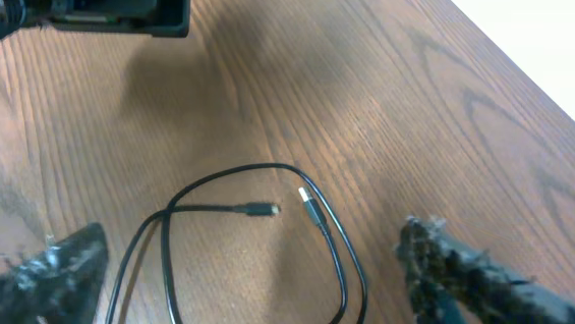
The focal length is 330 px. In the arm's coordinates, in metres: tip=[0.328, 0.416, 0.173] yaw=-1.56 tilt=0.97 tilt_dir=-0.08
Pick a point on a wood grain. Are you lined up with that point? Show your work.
Wood grain: pixel (333, 74)
Where the gripper would land if it went straight down: (215, 306)
Offset right in the image ≈ 0.112 m
Offset up in the image ≈ 0.227 m
Image right, in the arm's axes = (cos(yaw), sin(yaw)) = (cos(-1.56), sin(-1.56)) = (0.011, -1.000)
Image up, in the arm's axes = (-sin(yaw), cos(yaw)) = (1.000, 0.011)
Move = offset right × image right + offset up × image up = 0.112 × (0.011, -1.000) + 0.227 × (1.000, 0.011) = (0.228, -0.110) m
Target = tip + move = (0.328, 0.416) + (0.228, -0.110) = (0.556, 0.306) m
Distance to move = √(0.228² + (-0.110)²) = 0.253 m
Lined up (within 0.02 m)? 0.253 ≥ 0.02, so no
